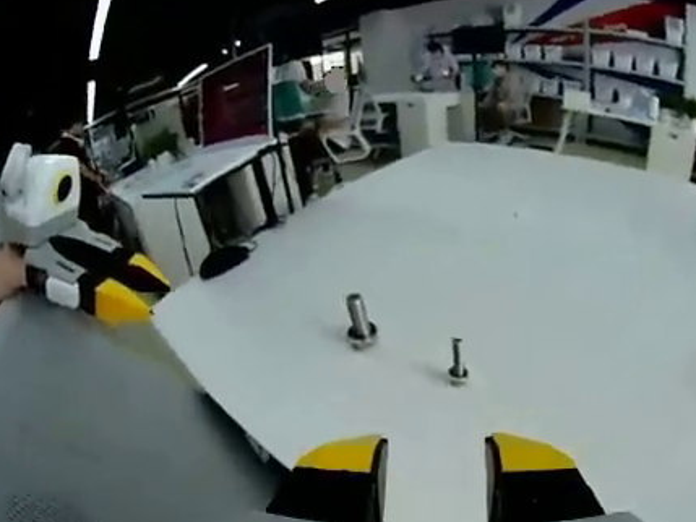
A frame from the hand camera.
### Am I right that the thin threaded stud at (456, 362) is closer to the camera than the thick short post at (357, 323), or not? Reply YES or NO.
YES

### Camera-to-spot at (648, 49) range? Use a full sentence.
The spot at (648, 49) has a depth from the camera of 272.2 cm.

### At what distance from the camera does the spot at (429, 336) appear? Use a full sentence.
The scene depth at the spot at (429, 336) is 39.1 cm.

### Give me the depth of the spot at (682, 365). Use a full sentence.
From the viewpoint of this photo, the spot at (682, 365) is 23.6 cm away.

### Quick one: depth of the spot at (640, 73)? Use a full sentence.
Looking through the camera, the spot at (640, 73) is about 299.9 cm away.

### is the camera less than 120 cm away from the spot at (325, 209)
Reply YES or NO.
YES

